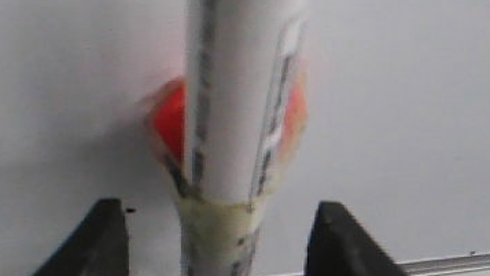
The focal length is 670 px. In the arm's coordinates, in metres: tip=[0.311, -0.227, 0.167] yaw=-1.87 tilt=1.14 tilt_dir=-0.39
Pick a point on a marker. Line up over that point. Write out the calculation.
Marker: pixel (250, 29)
Spot straight below the gripper: (220, 248)
Error right in the picture ≈ -0.009 m, after correcting for the viewing angle (in raw pixels, the point is right of the landing spot)
Error up in the picture ≈ -0.005 m, after correcting for the viewing angle (in raw pixels, the point is above the landing spot)
Picture right, in the arm's axes = (cos(yaw), sin(yaw)) = (cos(-1.87), sin(-1.87)) = (-0.295, -0.956)
Picture up, in the arm's axes = (-sin(yaw), cos(yaw)) = (0.956, -0.295)
Move = error right * picture right + error up * picture up = -0.009 * (-0.295, -0.956) + (-0.005) * (0.956, -0.295) = (-0.002, 0.010) m
New position = tip + move = (0.311, -0.227) + (-0.002, 0.010) = (0.309, -0.217) m
Distance to move = sqrt((-0.002)^2 + 0.010^2) = 0.010 m
Lined up before moving (within 0.02 m)? 0.010 < 0.02, so yes
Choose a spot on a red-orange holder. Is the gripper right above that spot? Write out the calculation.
Red-orange holder: pixel (165, 122)
Spot straight below the gripper: (220, 248)
Error right in the picture ≈ -0.012 m
Error up in the picture ≈ 0.018 m
Picture right, in the arm's axes = (cos(yaw), sin(yaw)) = (cos(-1.87), sin(-1.87)) = (-0.295, -0.956)
Picture up, in the arm's axes = (-sin(yaw), cos(yaw)) = (0.956, -0.295)
Move = error right * picture right + error up * picture up = -0.012 * (-0.295, -0.956) + 0.018 * (0.956, -0.295) = (0.021, 0.006) m
New position = tip + move = (0.311, -0.227) + (0.021, 0.006) = (0.332, -0.221) m
Distance to move = sqrt(0.021^2 + 0.006^2) = 0.022 m
Lined up (within 0.02 m)? 0.022 >= 0.02, so no
